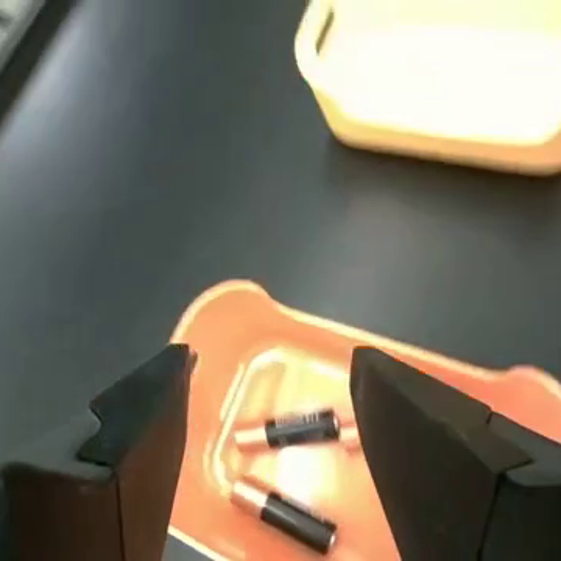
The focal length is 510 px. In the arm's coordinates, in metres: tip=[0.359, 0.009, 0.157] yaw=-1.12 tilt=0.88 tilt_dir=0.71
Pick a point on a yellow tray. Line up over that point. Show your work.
Yellow tray: at (485, 78)
Spot straight below the gripper: (338, 466)
Error right in the image ≈ 0.101 m
Error up in the image ≈ 0.190 m
Image right, in the arm's axes = (cos(yaw), sin(yaw)) = (cos(-1.12), sin(-1.12)) = (0.436, -0.900)
Image up, in the arm's axes = (-sin(yaw), cos(yaw)) = (0.900, 0.436)
Move = error right · image right + error up · image up = 0.101 · (0.436, -0.900) + 0.190 · (0.900, 0.436) = (0.215, -0.008) m
Goal = tip + move = (0.359, 0.009) + (0.215, -0.008) = (0.574, 0.001) m
Distance to move = √(0.215² + (-0.008)²) = 0.215 m
Lined up before the move (within 0.02 m)? 0.215 ≥ 0.02, so no
